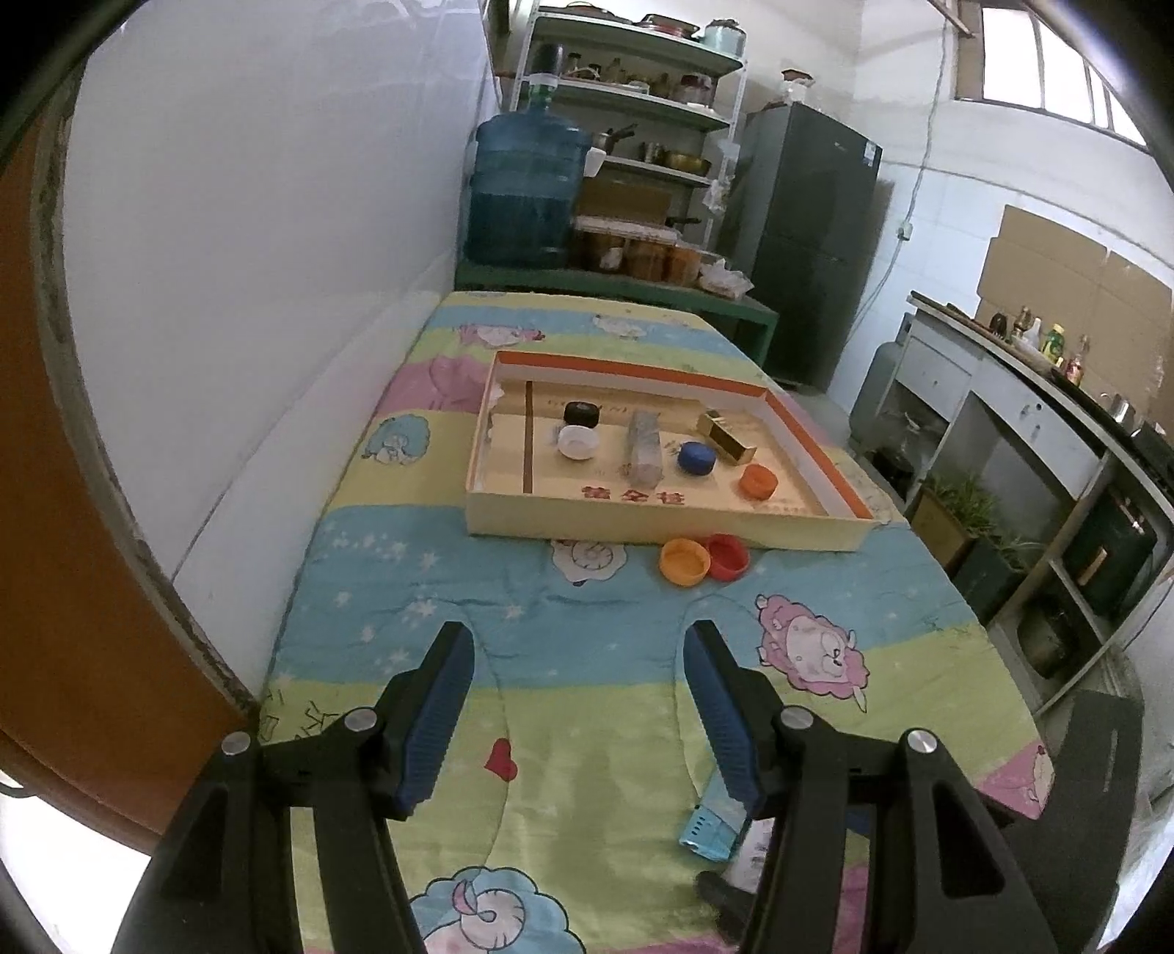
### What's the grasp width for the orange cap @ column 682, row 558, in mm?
32 millimetres

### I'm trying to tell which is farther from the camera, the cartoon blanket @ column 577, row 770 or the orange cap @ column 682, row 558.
The orange cap

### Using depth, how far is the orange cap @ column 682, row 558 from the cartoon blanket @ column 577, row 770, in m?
0.146 metres

